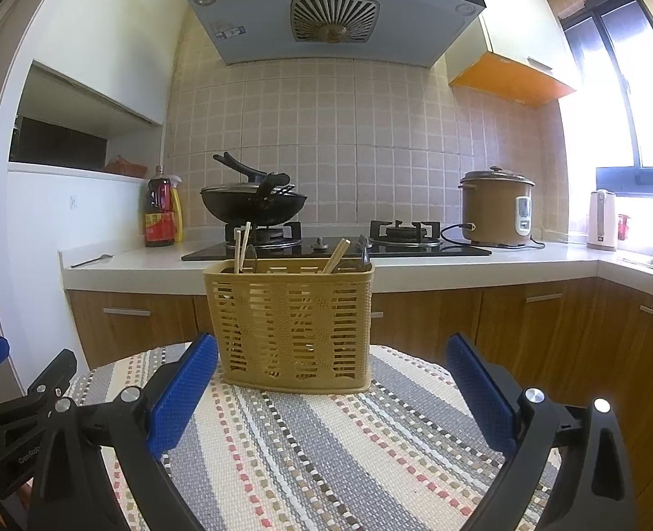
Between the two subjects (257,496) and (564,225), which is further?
(564,225)

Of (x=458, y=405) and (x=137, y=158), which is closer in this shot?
(x=458, y=405)

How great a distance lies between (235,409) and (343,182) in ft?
3.03

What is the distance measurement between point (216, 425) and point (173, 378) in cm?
22.2

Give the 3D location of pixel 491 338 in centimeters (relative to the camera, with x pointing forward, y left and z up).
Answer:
(56.1, -38.4, -17.4)

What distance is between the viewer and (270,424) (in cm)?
25.3

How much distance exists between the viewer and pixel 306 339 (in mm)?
291

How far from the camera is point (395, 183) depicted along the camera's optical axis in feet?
3.46

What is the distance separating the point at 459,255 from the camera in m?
0.59

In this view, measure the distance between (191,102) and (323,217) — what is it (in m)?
0.76

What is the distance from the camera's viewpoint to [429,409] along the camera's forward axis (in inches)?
10.23

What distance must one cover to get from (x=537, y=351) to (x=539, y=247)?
0.36 meters

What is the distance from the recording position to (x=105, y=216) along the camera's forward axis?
656 mm

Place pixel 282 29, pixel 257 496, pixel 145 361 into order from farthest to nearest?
1. pixel 282 29
2. pixel 145 361
3. pixel 257 496

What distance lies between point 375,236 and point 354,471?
26.84 inches

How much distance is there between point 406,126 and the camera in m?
1.01

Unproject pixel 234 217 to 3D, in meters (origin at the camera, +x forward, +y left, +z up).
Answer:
(0.705, 0.242, 0.124)

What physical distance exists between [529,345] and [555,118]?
1112mm

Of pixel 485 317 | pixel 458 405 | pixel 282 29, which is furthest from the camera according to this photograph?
pixel 282 29

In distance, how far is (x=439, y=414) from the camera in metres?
0.25

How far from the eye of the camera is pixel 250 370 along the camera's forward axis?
311 mm

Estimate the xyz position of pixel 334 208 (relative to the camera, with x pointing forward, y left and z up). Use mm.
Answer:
(1062, -30, 217)

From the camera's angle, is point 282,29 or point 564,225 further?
point 564,225
